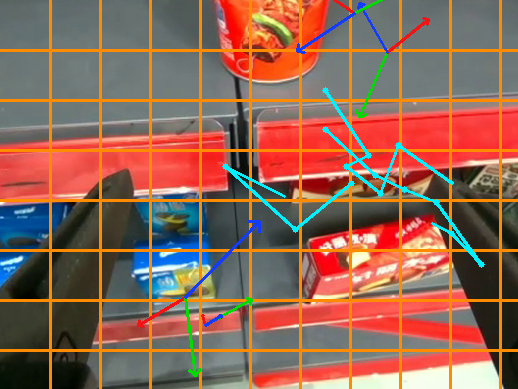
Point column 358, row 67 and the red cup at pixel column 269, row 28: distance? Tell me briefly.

It comes to 7.8 centimetres.

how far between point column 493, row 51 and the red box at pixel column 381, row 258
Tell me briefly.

~31.2 centimetres

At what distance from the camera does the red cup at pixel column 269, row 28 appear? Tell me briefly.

I'd estimate 23.7 centimetres.

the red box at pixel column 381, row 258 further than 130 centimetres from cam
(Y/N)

N

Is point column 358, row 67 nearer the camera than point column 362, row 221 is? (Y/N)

Y

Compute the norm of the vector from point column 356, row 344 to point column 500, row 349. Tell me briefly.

Around 92.9 centimetres, point to point.

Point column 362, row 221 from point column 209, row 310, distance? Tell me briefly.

Best guess: 30.4 centimetres.

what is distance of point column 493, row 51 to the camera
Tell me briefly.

Roughly 28.5 centimetres.

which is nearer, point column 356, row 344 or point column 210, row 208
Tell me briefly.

Pretty sure it's point column 210, row 208.

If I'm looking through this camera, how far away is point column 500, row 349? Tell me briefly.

9.0 centimetres.

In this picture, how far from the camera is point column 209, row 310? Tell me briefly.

Maybe 59.0 centimetres.

